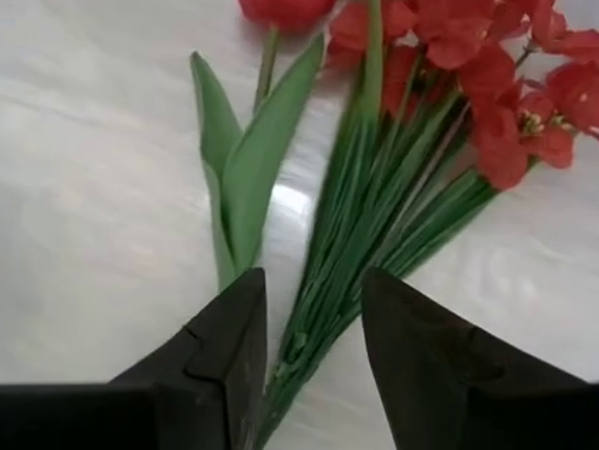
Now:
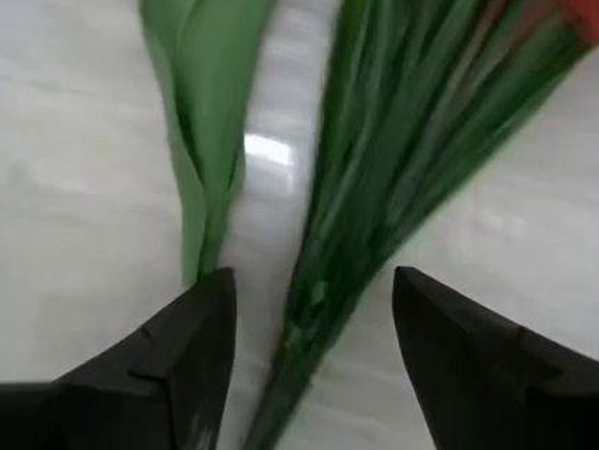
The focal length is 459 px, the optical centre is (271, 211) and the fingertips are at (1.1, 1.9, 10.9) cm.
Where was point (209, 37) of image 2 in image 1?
[243, 166]
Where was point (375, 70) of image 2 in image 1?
[348, 198]
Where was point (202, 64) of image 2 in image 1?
[239, 186]
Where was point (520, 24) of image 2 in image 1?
[454, 170]
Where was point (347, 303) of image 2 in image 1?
[321, 347]
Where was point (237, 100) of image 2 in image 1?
[258, 206]
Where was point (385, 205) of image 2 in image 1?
[350, 287]
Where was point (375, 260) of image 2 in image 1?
[342, 321]
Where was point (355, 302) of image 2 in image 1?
[329, 345]
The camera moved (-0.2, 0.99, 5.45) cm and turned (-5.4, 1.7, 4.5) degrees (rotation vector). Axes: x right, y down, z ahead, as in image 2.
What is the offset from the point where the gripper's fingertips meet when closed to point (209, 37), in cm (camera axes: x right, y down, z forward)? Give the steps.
Match in image 1: (243, 166)
Lens distortion: small
With the camera's turn undone = (243, 166) rotated by (5.4, -1.7, -4.5) degrees = (224, 125)
Disparity in y = 125 - 37 = 88 px
Pixels from centre = 125 - 211 = -86 px
Depth = (focal length * move down - pixels from centre * move ahead) / disparity = (459 * 0.99 - (-86) * 5.45) / 88 = (454.41 - (-468.7)) / 88 = 923.11 / 88 = 10.5 cm
Right of the camera = (x - centre x) * depth / focal length = (209 - 271) * 10.5 / 459 = -1.4 cm
Down from the camera = (y - centre y) * depth / focal length = (37 - 211) * 10.5 / 459 = -4.0 cm
From the fingertips = (right, down, depth) - fingertips = (-1.4, -4.0, 10.5) - (1.1, 1.9, 10.9) = (-2.5, -5.9, -0.4) cm
Would the fingertips close on that exact spot? no
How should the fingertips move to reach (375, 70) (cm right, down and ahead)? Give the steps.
Match in image 1: (348, 198)
Lens distortion: small
With the camera's turn undone = (348, 198) rotated by (5.4, -1.7, -4.5) degrees = (332, 149)
Disparity in y = 149 - 70 = 79 px
Pixels from centre = 149 - 211 = -62 px
Depth = (focal length * move down - pixels from centre * move ahead) / disparity = (459 * 0.99 - (-62) * 5.45) / 79 = (454.41 - (-337.9)) / 79 = 792.31 / 79 = 10.0 cm
Right of the camera = (x - centre x) * depth / focal length = (375 - 271) * 10.0 / 459 = 2.3 cm
Down from the camera = (y - centre y) * depth / focal length = (70 - 211) * 10.0 / 459 = -3.1 cm
From the fingertips = (right, down, depth) - fingertips = (2.3, -3.1, 10.0) - (1.1, 1.9, 10.9) = (1.2, -5.0, -0.9) cm
Would the fingertips close on that exact spot? no
